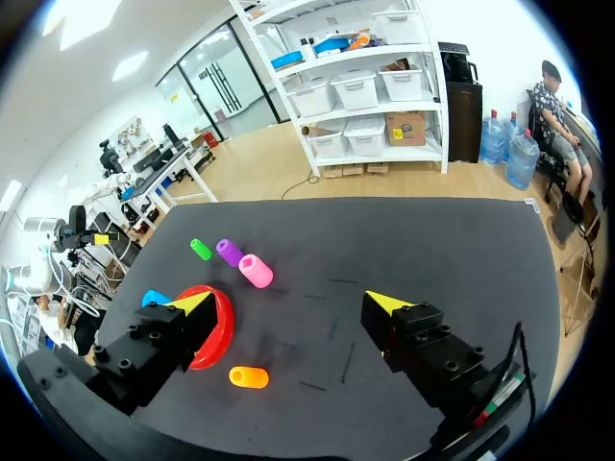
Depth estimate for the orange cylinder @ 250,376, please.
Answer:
Roughly 19.8 centimeters
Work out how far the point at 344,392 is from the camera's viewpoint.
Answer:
Roughly 18.0 centimeters
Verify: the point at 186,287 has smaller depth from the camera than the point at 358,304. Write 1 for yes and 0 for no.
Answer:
0
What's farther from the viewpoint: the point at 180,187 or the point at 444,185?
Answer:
The point at 180,187
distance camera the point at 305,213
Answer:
Roughly 42.0 centimeters
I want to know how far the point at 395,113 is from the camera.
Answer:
Roughly 117.5 centimeters
